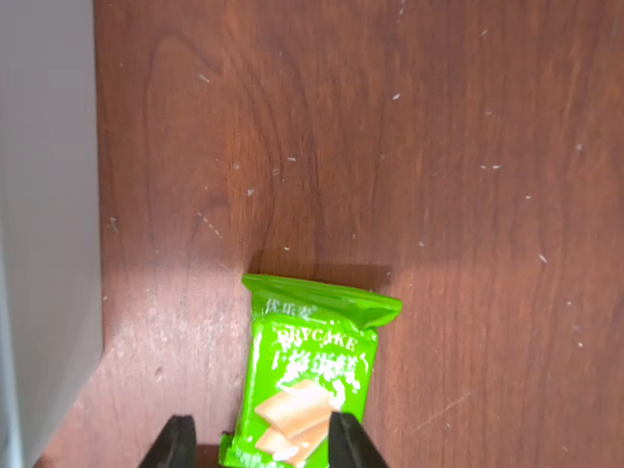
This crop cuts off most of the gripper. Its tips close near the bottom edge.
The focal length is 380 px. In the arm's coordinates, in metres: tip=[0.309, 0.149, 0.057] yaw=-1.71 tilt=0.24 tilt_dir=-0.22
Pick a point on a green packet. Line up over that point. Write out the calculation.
Green packet: at (305, 378)
Where the gripper would land: (269, 364)
Error right in the picture ≈ 0.012 m
Error up in the picture ≈ -0.005 m
Picture right, in the arm's axes = (cos(yaw), sin(yaw)) = (cos(-1.71), sin(-1.71)) = (-0.139, -0.990)
Picture up, in the arm's axes = (-sin(yaw), cos(yaw)) = (0.990, -0.139)
Move = error right × picture right + error up × picture up = 0.012 × (-0.139, -0.990) + (-0.005) × (0.990, -0.139) = (-0.007, -0.011) m
Target = tip + move = (0.309, 0.149) + (-0.007, -0.011) = (0.302, 0.138) m
Distance to move = √((-0.007)² + (-0.011)²) = 0.013 m
Lined up to begin with (within 0.02 m)? 0.013 < 0.02, so yes
